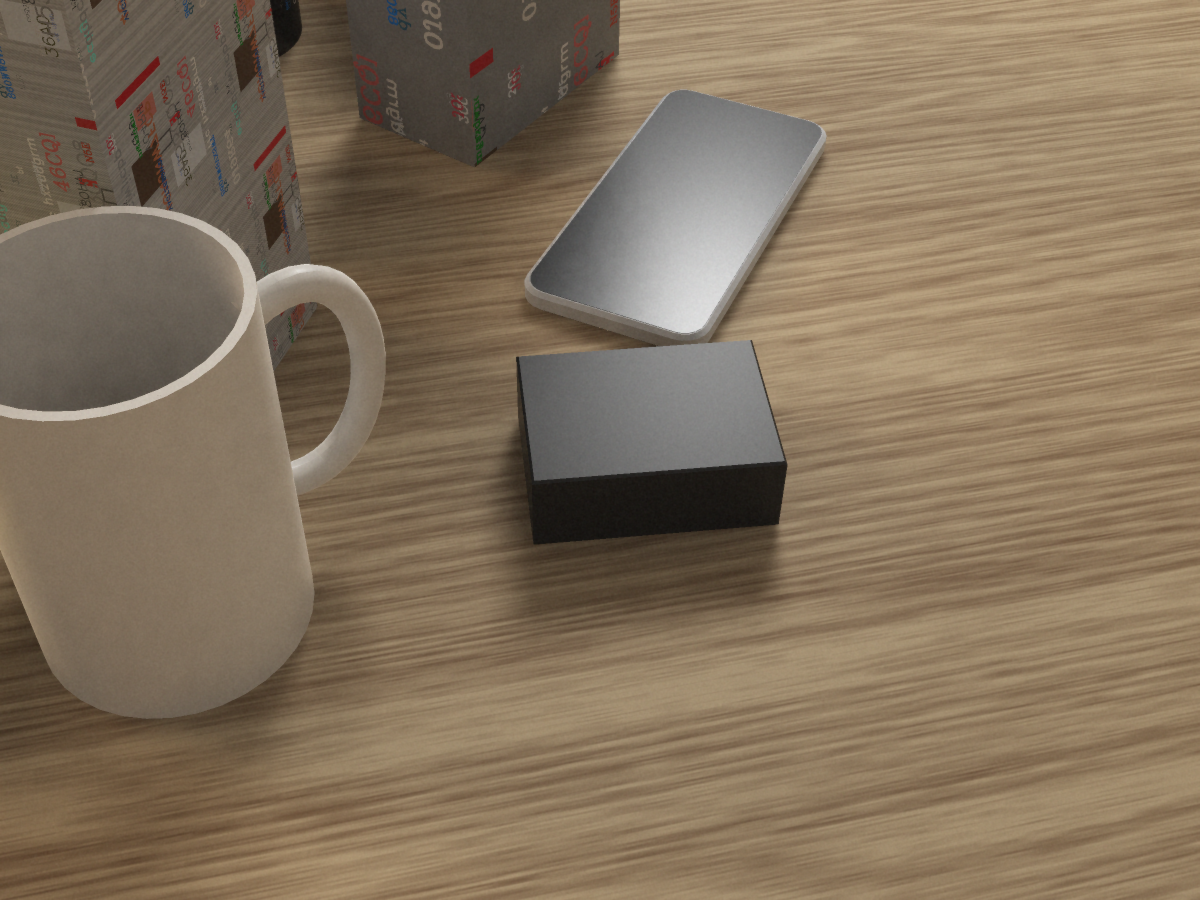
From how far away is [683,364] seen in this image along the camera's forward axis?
0.473 metres

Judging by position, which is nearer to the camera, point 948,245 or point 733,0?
point 948,245

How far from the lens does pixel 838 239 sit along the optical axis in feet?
1.849

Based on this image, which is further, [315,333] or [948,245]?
[948,245]

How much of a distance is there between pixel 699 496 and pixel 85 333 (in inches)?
7.03

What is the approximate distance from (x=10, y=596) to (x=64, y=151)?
13.6 cm

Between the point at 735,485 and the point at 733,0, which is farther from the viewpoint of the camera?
the point at 733,0

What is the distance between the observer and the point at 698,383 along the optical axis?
467 millimetres

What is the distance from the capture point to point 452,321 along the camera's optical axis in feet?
1.733

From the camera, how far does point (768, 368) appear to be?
1.686ft

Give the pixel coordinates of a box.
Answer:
(648, 442)

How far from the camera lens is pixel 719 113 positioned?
606 millimetres

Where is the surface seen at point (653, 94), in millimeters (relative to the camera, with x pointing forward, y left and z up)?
(629, -22, 147)

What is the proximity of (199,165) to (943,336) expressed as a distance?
25.5 cm

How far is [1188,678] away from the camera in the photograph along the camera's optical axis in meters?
0.427

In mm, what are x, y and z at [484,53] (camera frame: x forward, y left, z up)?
(563, 43, 147)

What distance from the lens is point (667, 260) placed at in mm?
540

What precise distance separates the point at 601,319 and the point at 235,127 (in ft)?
0.464
